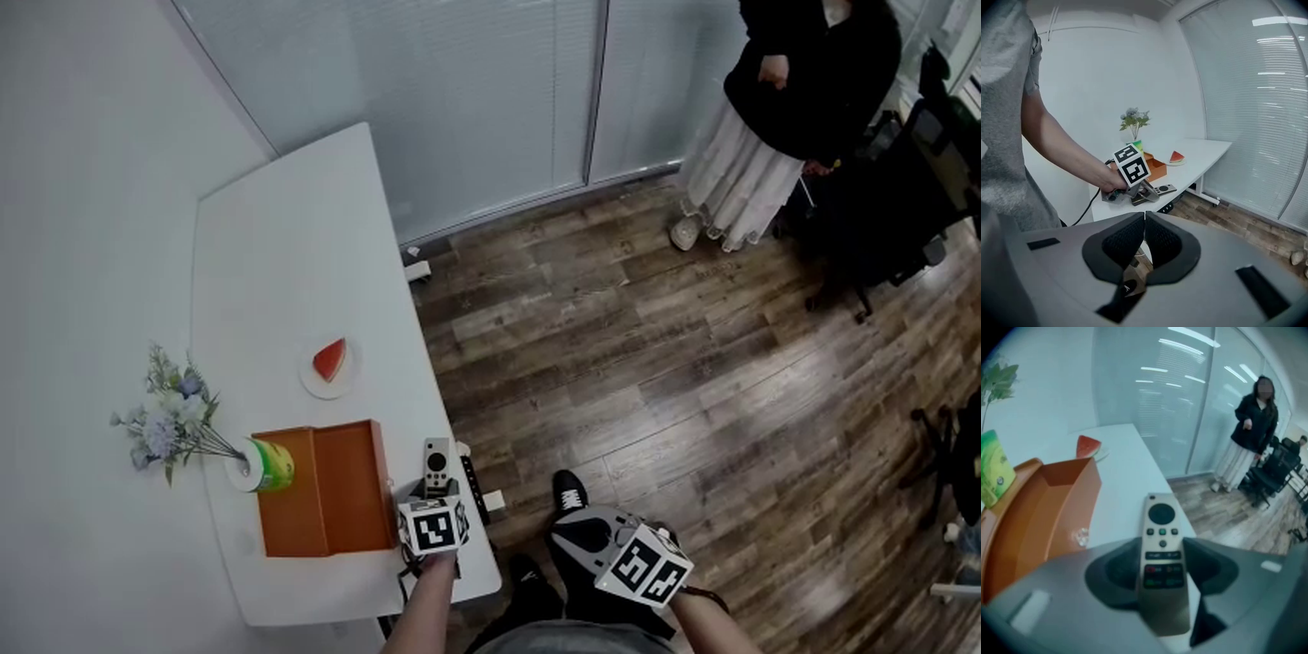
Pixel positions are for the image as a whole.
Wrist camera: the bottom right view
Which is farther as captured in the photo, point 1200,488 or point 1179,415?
point 1200,488

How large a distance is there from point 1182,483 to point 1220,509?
24.69 inches

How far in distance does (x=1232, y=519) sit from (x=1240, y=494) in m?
0.622

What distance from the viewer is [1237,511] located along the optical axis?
886 mm

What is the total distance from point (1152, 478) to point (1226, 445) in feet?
5.655

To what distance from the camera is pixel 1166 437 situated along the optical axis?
96.7 centimetres

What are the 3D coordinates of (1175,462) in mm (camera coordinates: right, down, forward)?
(414, -383, 1236)

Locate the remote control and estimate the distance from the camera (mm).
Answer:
(1162,551), 89 mm

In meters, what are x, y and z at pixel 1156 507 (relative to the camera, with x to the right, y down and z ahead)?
(0.015, 0.021, 0.119)

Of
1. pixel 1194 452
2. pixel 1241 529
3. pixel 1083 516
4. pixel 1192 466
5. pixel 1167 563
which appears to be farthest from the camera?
pixel 1192 466

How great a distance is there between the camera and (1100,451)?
0.299 metres

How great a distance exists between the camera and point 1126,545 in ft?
0.248

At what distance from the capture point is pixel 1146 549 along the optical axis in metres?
0.092

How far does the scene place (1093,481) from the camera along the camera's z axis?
153mm

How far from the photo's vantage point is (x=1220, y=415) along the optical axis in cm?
80.3

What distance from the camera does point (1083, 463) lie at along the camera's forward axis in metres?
0.157

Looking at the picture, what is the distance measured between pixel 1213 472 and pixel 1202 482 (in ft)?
1.514

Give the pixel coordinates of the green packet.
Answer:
(985, 467)
